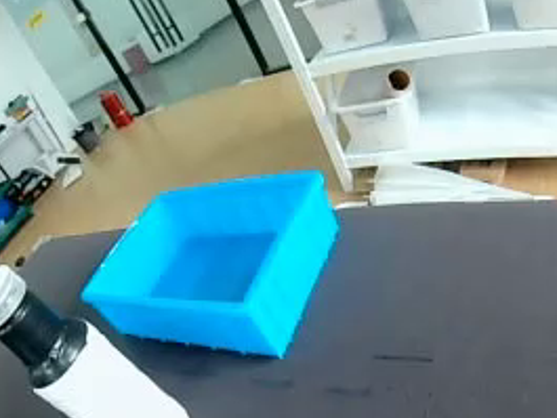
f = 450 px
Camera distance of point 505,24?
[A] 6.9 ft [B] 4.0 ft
B
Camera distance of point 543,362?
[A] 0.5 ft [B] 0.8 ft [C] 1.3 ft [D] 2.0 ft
B
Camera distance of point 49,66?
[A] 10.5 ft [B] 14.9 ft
B
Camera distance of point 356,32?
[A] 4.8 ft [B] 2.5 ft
A
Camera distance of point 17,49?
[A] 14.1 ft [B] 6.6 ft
A
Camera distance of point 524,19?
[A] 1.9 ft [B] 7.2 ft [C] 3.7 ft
C
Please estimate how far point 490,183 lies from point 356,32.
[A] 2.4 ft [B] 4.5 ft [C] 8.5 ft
A
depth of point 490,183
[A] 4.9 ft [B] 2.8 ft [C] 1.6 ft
A
